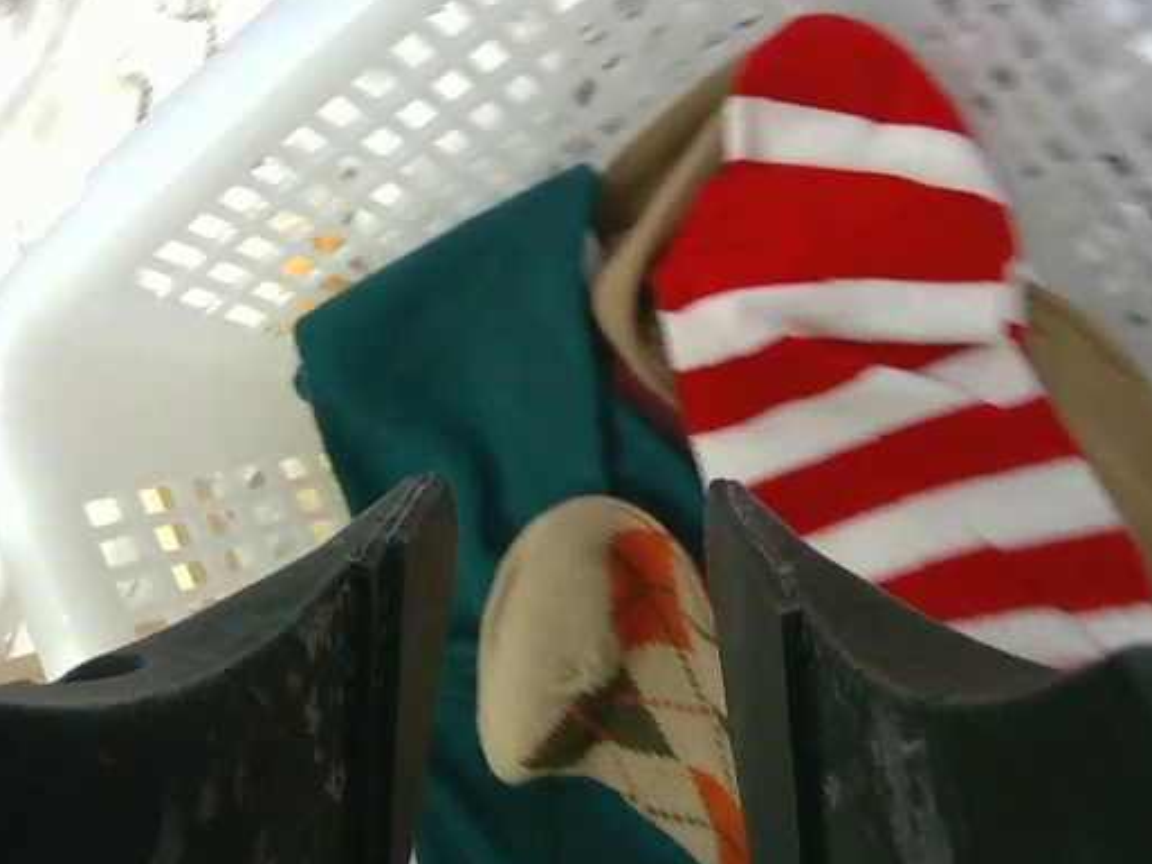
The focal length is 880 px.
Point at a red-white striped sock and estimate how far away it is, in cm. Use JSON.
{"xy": [847, 337], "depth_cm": 18.5}
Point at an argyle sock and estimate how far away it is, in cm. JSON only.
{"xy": [602, 674], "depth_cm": 21.1}
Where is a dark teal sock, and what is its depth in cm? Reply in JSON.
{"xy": [468, 382], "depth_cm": 22.2}
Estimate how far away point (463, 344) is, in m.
0.221
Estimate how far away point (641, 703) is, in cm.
22.6
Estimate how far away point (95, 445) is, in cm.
20.6
